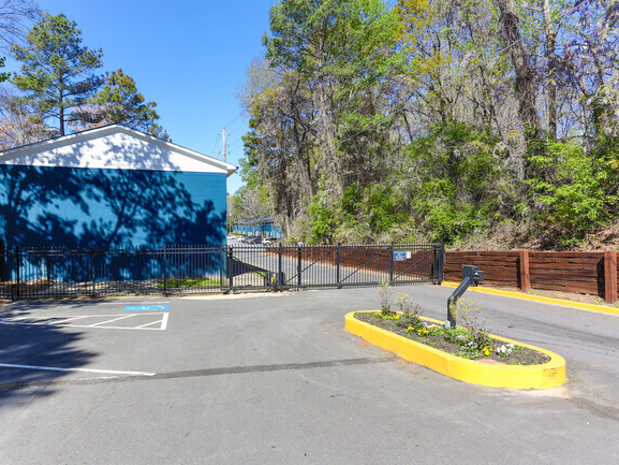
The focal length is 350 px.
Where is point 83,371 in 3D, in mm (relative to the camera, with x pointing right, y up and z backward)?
(-3363, -2054, -5141)

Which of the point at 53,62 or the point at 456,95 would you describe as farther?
the point at 53,62

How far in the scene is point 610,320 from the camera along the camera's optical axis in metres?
8.49

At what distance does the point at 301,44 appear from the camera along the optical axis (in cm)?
2749

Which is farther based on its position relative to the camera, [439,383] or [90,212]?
[90,212]

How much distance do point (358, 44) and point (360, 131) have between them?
7.26m

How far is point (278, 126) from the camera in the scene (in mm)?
33083

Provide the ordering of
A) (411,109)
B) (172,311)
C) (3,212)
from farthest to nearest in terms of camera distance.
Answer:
(411,109) > (3,212) > (172,311)

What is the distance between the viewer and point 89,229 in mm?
15335

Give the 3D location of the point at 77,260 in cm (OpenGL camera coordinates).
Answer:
(-1000, -120, -1492)

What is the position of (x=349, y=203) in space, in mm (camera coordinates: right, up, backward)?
(2734, 2011, -24576)

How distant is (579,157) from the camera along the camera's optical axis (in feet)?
39.8

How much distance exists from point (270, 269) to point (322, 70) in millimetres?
15086

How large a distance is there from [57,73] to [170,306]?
28.2 metres

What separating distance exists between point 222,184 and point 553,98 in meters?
14.7

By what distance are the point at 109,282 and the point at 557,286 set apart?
1670 centimetres

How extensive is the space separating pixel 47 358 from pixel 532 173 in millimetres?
17062

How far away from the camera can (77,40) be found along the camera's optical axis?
28.6 meters

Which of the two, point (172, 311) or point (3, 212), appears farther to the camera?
point (3, 212)

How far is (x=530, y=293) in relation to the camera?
38.9ft

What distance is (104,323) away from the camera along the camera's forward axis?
8211 millimetres

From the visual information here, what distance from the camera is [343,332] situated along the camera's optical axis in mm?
7396

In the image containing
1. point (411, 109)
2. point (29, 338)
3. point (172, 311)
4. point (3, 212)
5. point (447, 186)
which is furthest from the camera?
point (411, 109)
